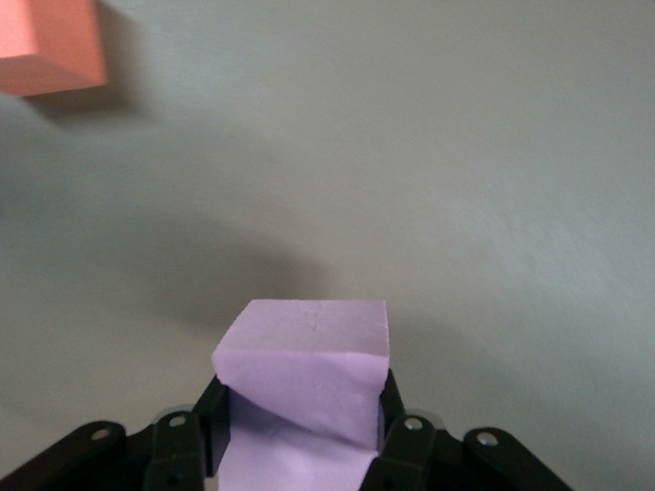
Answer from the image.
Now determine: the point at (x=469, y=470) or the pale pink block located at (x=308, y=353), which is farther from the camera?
the pale pink block located at (x=308, y=353)
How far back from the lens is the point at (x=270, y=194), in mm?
261 mm
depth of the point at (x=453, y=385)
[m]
0.272 m
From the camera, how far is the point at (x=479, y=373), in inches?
10.6 in
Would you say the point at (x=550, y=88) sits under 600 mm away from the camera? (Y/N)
Y
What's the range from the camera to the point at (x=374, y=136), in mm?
251 mm
